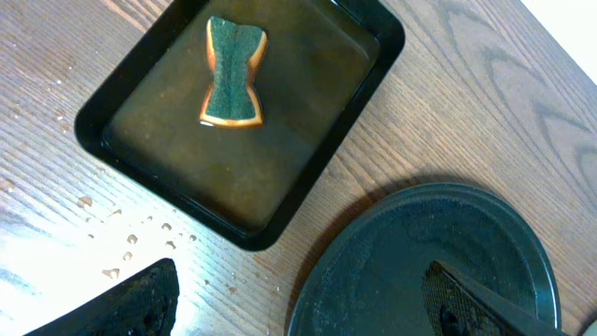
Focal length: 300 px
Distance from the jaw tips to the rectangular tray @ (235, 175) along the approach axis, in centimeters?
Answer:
approximately 19.0 centimeters
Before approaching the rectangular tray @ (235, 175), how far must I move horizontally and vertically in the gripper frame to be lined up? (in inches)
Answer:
left 2.5 inches / down 2.5 inches
